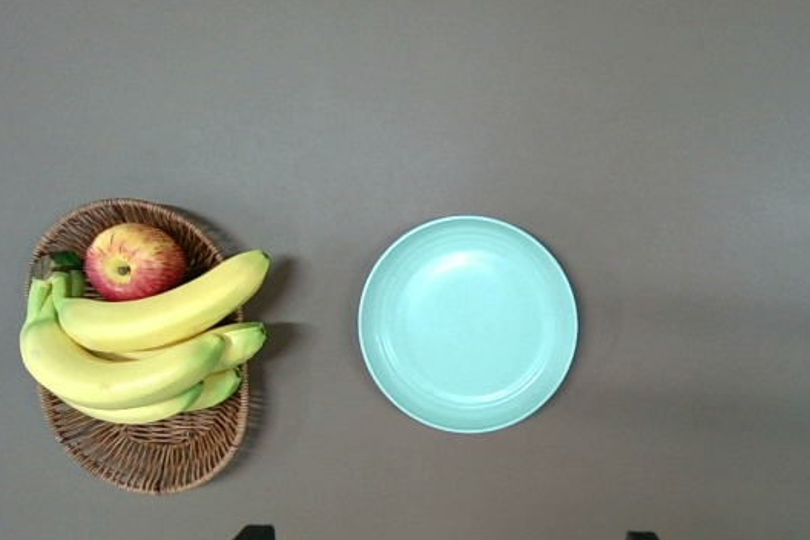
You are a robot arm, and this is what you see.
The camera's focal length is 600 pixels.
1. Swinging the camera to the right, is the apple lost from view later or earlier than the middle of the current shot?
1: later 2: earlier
2: earlier
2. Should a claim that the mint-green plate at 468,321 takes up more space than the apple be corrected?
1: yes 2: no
2: no
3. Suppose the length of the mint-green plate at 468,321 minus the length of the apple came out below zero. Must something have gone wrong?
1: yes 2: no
1: yes
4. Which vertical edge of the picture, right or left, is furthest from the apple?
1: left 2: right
2: right
